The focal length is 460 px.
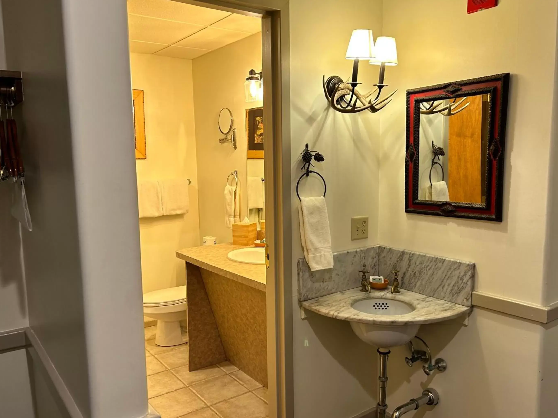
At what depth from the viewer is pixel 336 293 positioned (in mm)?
2318

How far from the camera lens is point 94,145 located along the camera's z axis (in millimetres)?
987

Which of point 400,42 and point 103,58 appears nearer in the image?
point 103,58

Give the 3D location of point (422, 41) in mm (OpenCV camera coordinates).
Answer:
(688, -807, 2199)

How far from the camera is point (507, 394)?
195cm

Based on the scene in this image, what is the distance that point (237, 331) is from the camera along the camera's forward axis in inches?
125

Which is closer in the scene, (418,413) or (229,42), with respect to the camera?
(418,413)

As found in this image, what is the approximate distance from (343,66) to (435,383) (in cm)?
163

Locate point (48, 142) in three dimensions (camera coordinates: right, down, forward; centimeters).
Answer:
(-58, -17, 117)

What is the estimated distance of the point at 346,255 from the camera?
92.3 inches

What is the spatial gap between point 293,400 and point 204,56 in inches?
117

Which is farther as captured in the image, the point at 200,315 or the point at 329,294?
the point at 200,315

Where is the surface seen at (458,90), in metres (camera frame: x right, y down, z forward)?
(0.80, -0.53, 2.04)

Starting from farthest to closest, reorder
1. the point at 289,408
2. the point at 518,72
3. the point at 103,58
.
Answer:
the point at 289,408 → the point at 518,72 → the point at 103,58

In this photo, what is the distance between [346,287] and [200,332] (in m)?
1.40

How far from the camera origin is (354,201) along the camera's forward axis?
238cm

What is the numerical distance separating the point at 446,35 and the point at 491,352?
1444 millimetres

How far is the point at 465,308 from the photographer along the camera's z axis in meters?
2.05

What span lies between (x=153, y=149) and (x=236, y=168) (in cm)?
84

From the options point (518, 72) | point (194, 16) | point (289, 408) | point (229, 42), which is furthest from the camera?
point (229, 42)

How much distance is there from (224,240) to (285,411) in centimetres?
192

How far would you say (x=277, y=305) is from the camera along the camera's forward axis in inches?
85.8

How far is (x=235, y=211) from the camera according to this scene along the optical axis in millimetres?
3656
